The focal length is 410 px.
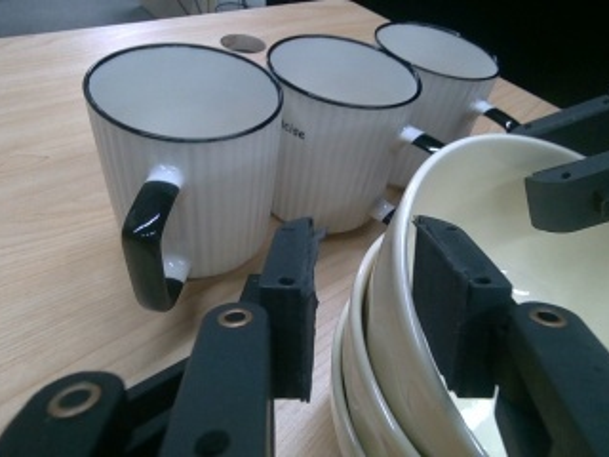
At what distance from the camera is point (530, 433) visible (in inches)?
2.43

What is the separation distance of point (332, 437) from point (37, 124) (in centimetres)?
29.1

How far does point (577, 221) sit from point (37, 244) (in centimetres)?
25.8

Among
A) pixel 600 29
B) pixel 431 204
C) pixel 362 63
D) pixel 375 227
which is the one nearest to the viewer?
pixel 431 204

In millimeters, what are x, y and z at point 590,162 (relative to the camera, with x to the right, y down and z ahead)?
(91, -21, 126)

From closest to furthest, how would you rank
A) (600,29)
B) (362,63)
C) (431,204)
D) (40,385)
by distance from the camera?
(431,204), (40,385), (362,63), (600,29)

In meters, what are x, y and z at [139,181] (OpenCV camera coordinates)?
(-0.068, -0.019, 0.174)

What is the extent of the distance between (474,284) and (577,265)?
0.391ft

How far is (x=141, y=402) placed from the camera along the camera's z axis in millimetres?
68

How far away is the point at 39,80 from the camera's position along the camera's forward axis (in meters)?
0.345

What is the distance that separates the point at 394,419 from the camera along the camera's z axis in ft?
0.325

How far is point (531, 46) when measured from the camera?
0.920 meters

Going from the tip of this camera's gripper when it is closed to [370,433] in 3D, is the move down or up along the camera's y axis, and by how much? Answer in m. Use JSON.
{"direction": "down", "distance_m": 0.048}

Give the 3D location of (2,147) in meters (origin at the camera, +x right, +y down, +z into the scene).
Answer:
(-0.201, -0.054, 0.283)

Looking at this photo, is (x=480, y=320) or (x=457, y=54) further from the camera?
(x=457, y=54)

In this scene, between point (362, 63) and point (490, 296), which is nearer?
point (490, 296)

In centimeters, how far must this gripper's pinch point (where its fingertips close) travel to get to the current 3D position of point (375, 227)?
17.2

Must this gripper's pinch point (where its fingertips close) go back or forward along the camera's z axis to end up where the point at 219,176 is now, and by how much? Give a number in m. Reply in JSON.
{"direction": "forward", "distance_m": 0.064}

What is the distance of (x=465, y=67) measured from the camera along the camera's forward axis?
0.294 metres

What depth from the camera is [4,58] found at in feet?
1.185

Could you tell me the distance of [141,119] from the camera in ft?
0.708

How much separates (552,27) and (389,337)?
3.504 feet

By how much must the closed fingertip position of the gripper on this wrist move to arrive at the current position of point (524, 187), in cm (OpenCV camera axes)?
(6.4, -2.2, 3.1)

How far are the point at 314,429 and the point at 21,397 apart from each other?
12.5 centimetres

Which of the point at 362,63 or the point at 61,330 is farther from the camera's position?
the point at 362,63

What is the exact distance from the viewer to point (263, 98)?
212 mm

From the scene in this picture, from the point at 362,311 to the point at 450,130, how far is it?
203 mm
